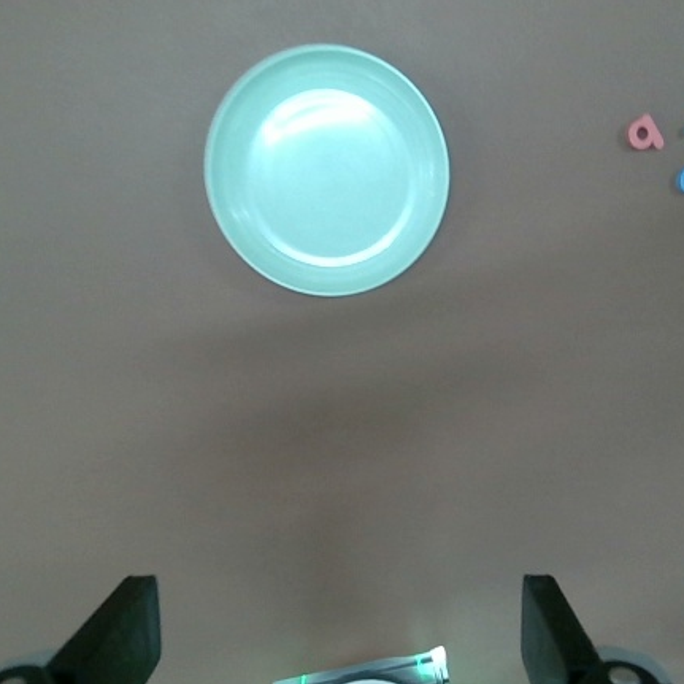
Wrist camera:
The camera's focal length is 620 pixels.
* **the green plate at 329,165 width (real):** 19.8 centimetres
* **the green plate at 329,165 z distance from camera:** 52.0 centimetres
